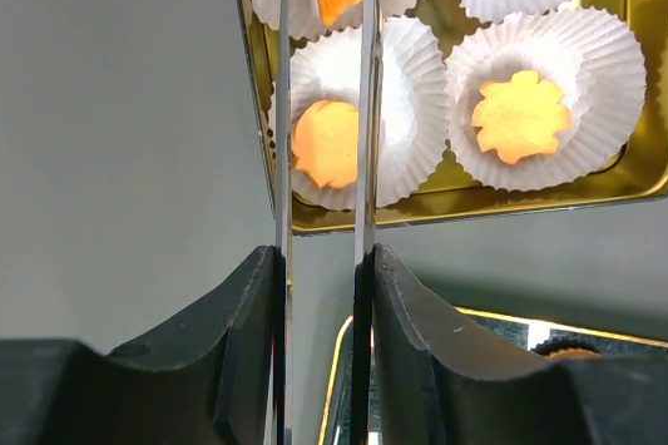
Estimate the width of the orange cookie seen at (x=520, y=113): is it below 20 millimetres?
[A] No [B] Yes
A
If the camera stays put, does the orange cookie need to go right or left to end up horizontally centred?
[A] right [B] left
B
